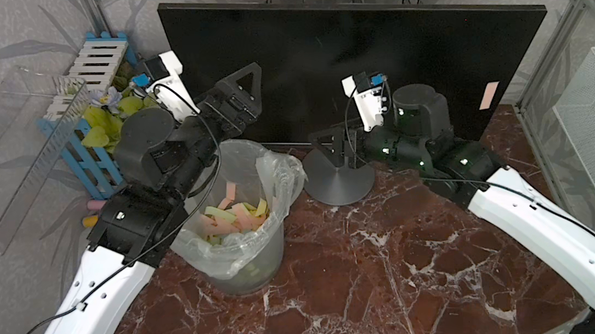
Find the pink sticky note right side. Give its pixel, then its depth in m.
(486, 103), 0.791 m
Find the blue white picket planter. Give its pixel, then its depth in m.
(96, 65), 0.938 m
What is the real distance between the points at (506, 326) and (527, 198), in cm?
48.6
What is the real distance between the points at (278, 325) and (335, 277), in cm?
15.8
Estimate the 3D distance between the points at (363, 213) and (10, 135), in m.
0.75
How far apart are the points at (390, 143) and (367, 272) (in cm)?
41.3
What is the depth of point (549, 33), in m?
1.09
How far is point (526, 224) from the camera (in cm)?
47.3
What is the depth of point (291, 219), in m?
1.00
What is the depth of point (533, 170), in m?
1.09
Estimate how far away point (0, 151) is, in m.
0.73
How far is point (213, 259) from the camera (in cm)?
64.9
